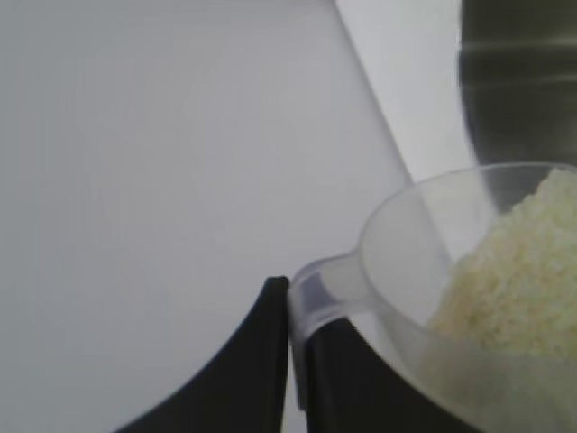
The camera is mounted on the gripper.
Which of the point at [266, 127] and the point at [196, 278] is the camera farther from?
the point at [266, 127]
Of the point at [77, 131] and the point at [279, 345], which one is farther from the camera?
the point at [77, 131]
What distance is the point at [297, 235] from the camera at (inches)?
20.0 inches
For this image, determine the depth of the point at [343, 215]. Use inches.
20.6 inches
what depth is the point at [321, 244] at
Use inches.
19.9 inches
Based on this photo, what's the distance between the point at [196, 278] and the point at [266, 127] (inches)?
8.0 inches
